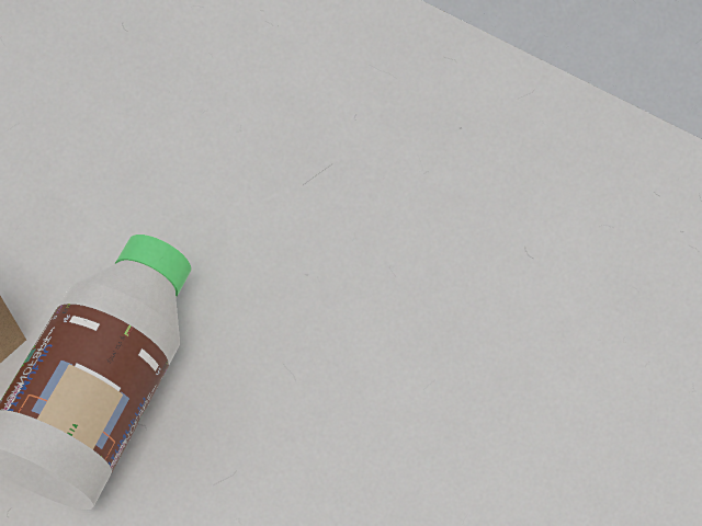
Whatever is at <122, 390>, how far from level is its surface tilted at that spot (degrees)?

54 degrees.

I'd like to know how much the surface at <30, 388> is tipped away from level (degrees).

21 degrees.

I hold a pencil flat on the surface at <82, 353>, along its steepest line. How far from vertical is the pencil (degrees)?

83 degrees.

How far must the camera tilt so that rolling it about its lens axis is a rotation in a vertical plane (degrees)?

59 degrees.

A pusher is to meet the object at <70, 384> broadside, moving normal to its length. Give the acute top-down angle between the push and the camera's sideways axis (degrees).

22 degrees.

